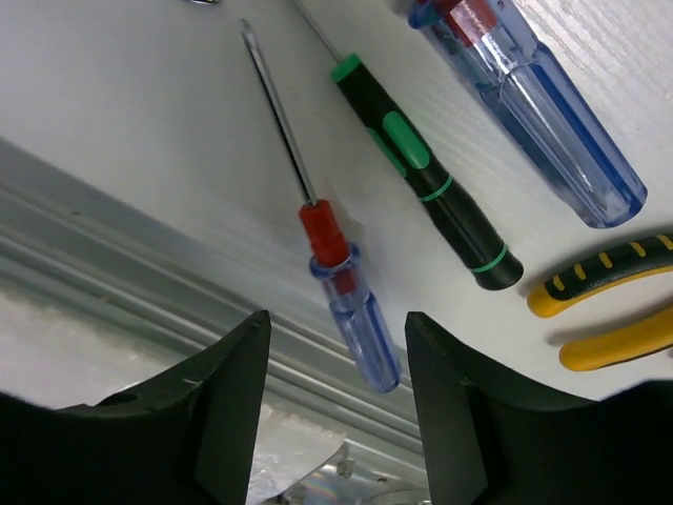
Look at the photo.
Q1. what depth is pixel column 5, row 355 at
A1. 8.6 inches from the camera.

Q2. Please report how much more distance separates the camera from pixel column 11, row 347 than from pixel column 645, row 290.
A2. Roughly 1.7 inches.

Q3. How far from pixel column 35, row 231 is pixel column 317, row 219?
A3. 5.5 inches or so.

Q4. distance from camera to pixel column 439, row 44?
A4. Maybe 4.3 inches.

Q5. How much is the distance from pixel column 5, row 355 to pixel column 439, row 44?
A5. It's about 10.1 inches.

Q6. Find the distance between pixel column 317, row 219 and the camera.
A6. About 5.7 inches from the camera.

